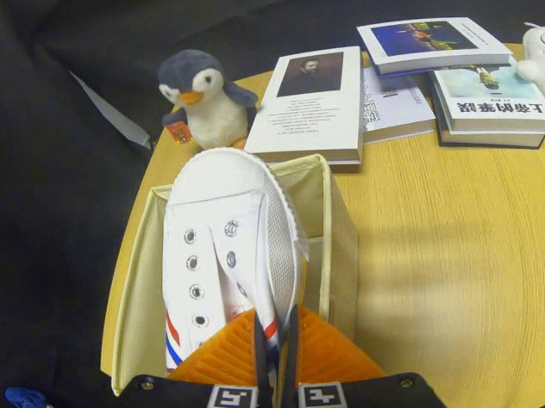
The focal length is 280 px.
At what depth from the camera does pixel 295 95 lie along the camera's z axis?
0.43 metres

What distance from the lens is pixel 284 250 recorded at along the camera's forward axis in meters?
0.14

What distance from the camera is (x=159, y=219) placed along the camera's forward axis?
11.99 inches

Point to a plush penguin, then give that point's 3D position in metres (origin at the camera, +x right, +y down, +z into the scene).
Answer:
(201, 100), at (-0.111, -0.185, 0.403)

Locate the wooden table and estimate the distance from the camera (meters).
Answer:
(493,258), 0.256 meters

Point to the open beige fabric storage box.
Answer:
[340,225]

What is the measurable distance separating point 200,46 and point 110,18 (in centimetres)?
30.2

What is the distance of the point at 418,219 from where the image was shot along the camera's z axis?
1.068 feet

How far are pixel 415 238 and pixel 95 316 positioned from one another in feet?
3.20

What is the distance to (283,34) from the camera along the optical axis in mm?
585

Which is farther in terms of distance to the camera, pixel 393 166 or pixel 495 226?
pixel 393 166

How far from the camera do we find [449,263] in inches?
11.12

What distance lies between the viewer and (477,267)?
0.26 meters

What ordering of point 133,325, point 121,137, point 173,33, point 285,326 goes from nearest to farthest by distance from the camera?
point 285,326 → point 133,325 → point 173,33 → point 121,137

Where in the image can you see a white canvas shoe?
(221, 242)

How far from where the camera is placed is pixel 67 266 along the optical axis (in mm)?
716

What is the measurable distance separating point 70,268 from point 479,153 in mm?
1078

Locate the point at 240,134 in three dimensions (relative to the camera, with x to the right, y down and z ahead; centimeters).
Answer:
(-5.7, -14.0, 48.2)

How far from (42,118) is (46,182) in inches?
9.23

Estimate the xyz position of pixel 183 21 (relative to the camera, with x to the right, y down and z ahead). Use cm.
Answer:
(-23.4, -54.1, 56.1)

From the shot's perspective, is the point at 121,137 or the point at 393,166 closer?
the point at 393,166
